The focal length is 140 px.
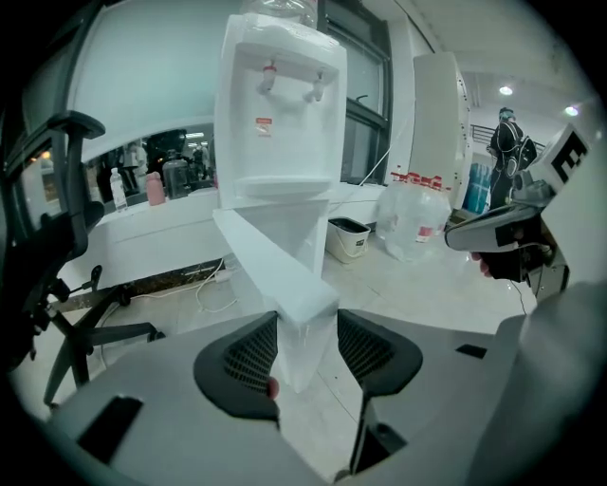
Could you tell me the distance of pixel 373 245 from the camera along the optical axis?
0.95m

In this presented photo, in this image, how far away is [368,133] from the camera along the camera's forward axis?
1.25 metres

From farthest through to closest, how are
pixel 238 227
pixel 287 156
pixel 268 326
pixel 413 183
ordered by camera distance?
pixel 413 183 → pixel 287 156 → pixel 238 227 → pixel 268 326

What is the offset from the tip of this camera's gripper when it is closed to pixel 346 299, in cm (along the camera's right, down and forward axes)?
(16.3, 17.8, 44.6)

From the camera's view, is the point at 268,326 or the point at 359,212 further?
the point at 359,212

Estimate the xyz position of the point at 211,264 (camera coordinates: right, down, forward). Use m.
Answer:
(-0.437, 0.098, 0.594)

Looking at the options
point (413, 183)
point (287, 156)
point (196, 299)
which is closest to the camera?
point (287, 156)

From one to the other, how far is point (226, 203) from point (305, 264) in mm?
380

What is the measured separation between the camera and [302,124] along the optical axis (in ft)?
0.90

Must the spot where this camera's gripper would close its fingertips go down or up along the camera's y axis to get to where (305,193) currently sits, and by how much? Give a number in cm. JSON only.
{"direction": "up", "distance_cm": 17.0}

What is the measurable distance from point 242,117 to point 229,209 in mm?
188

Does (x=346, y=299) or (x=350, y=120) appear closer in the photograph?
(x=346, y=299)

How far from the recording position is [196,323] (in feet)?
1.34

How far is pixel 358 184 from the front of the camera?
1097mm

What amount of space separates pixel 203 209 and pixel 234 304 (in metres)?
0.39

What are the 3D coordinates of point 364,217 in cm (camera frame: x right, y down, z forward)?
(44.7, -19.1, 102.0)

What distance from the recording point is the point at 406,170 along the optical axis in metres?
1.11

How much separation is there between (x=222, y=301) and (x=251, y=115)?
1.994ft

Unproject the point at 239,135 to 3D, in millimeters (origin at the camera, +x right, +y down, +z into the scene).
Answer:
(-127, -210, 226)

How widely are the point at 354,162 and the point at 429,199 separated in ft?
3.77

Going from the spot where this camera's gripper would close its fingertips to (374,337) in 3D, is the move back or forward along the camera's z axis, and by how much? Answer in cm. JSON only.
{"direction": "back", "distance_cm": 5.1}

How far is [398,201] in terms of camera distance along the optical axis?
789 millimetres

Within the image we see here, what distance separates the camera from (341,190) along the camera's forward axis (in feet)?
2.67

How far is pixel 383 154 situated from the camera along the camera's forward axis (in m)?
1.25

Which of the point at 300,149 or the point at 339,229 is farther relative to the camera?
the point at 339,229

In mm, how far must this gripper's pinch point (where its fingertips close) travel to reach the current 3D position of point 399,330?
66

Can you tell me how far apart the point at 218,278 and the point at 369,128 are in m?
1.85
